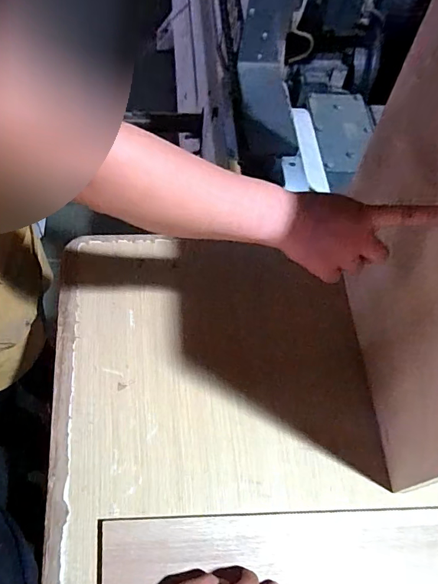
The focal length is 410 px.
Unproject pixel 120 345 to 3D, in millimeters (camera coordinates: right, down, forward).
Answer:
(-154, 86, 603)

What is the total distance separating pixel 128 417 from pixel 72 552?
7.41 inches

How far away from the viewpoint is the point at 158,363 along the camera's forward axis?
59.6 cm

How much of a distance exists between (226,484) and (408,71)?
52.1cm

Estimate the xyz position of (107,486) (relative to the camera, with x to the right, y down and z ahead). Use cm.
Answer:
(-14.6, 25.2, 47.0)

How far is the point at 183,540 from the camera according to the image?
0.433 m

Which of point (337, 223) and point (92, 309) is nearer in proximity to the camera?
point (337, 223)

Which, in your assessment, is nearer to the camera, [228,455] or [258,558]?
[258,558]

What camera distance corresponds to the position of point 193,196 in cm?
42.6

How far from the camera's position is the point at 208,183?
434mm

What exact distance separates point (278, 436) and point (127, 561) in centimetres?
26.3

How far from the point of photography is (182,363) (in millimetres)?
604

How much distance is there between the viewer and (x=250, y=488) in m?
0.507

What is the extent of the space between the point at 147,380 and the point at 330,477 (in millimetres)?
283

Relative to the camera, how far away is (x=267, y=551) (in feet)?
1.461

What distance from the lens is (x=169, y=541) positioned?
1.408ft

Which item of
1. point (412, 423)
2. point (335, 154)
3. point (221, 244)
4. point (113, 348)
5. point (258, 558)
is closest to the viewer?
point (258, 558)

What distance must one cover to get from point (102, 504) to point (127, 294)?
1.081 ft

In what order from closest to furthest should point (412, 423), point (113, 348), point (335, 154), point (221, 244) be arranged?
point (412, 423), point (113, 348), point (221, 244), point (335, 154)

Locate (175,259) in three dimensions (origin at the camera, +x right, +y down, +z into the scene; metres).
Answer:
(-0.084, -0.043, 0.731)

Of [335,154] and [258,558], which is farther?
[335,154]

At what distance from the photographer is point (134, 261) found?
72.5cm

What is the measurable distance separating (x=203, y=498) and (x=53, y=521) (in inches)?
7.59
